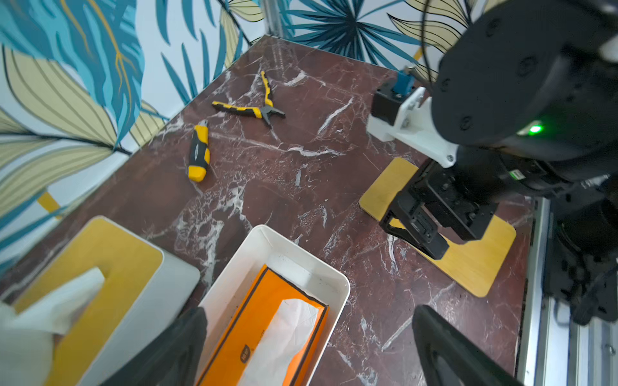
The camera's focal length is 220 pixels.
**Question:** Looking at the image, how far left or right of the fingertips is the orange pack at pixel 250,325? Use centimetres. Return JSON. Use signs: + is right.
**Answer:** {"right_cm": -6.0}

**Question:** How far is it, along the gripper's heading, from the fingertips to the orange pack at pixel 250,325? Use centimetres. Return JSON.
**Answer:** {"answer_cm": 8.1}

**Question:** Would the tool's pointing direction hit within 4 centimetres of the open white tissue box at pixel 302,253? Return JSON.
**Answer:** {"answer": false}

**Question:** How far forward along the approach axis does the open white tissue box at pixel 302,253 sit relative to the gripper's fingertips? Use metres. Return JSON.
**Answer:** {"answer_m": 0.143}

